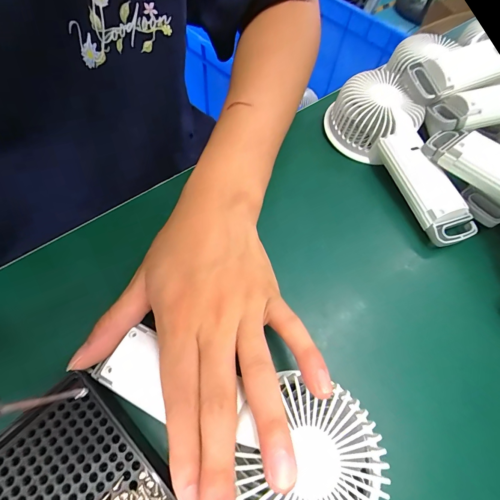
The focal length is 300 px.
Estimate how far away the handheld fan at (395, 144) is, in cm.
27.0
